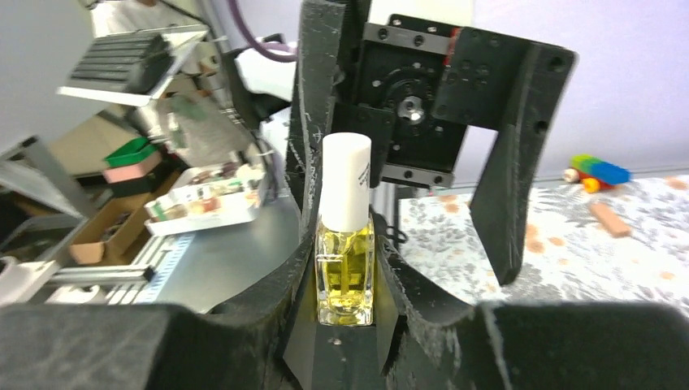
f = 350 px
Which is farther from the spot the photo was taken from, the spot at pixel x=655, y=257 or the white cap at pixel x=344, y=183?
The spot at pixel x=655, y=257.
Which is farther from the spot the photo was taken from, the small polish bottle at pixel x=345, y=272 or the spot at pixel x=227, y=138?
The spot at pixel x=227, y=138.
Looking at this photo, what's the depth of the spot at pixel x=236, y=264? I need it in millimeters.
723 millimeters.
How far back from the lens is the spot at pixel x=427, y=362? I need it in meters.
0.052 meters.
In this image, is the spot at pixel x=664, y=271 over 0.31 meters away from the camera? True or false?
True.
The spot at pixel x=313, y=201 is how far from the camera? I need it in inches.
6.2 inches.
